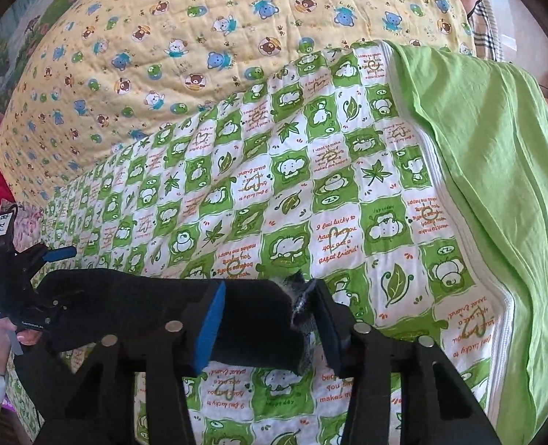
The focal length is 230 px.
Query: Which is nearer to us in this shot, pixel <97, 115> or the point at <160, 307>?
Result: The point at <160, 307>.
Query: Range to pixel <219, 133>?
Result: 26.3 centimeters.
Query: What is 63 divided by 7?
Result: 63 divided by 7 is 9.
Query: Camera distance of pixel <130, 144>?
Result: 33.9 centimeters.
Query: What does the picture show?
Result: A black gripper is over a dark piece of fabric on a green and white patterned cloth, with a yellow cartoon-print cloth behind and another gripper at the left.
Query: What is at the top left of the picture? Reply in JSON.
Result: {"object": "yellow cloth with cartoon animals"}
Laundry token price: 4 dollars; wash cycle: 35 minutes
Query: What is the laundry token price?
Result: The laundry token price is 4 dollars.
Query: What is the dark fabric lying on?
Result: The dark fabric is lying on a green and white patterned cloth.
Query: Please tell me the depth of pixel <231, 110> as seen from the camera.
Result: 26.6 centimeters.
